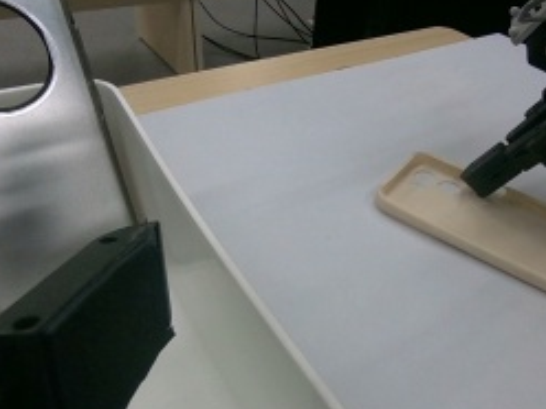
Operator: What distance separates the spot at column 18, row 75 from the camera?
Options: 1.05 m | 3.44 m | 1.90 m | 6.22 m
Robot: 1.90 m
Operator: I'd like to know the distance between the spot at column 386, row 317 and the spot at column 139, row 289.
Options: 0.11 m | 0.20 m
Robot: 0.20 m
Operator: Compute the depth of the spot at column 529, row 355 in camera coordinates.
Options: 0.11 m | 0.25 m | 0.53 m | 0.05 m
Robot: 0.25 m
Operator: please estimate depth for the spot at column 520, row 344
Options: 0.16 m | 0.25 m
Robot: 0.25 m
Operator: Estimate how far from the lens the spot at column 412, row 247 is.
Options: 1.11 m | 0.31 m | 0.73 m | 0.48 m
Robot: 0.31 m
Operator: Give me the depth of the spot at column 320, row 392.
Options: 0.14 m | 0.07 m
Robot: 0.14 m
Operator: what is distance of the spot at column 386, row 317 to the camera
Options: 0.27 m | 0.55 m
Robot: 0.27 m
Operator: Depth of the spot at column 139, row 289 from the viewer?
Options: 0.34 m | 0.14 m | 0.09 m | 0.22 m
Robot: 0.09 m
